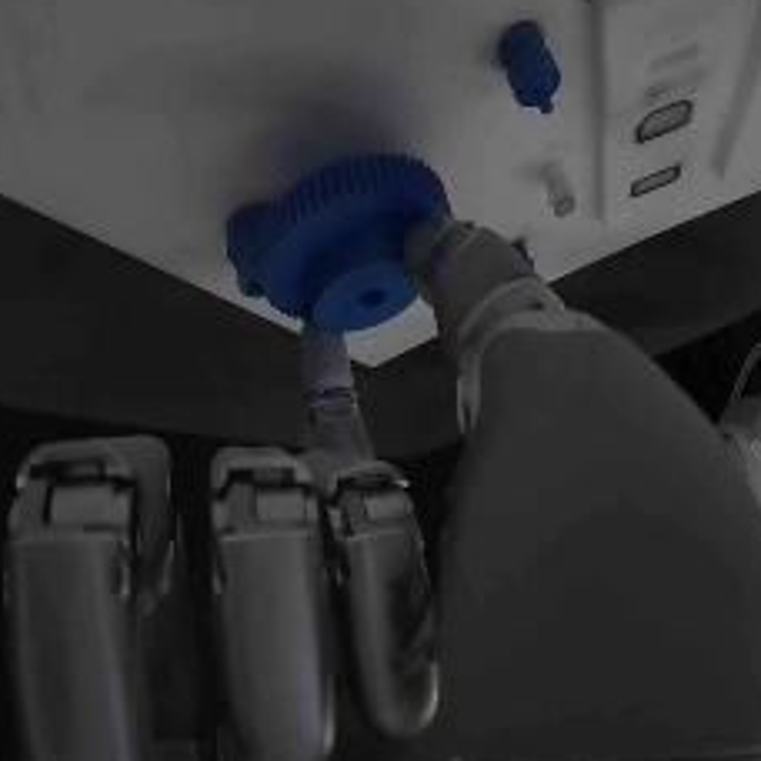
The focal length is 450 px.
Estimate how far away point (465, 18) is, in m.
0.101
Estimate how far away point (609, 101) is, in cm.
13.2
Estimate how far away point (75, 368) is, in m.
0.176
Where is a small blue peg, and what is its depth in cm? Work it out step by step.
Pixel: (529, 61)
Endpoints: (511, 27), (549, 112)
Apparent size = √((549 - 511)² + (112 - 27)²) = 93 px
Actual size ≈ 2.3 cm
Depth = focal length × actual size / apparent size = 450 × 2.3 / 93 = 11.1 cm
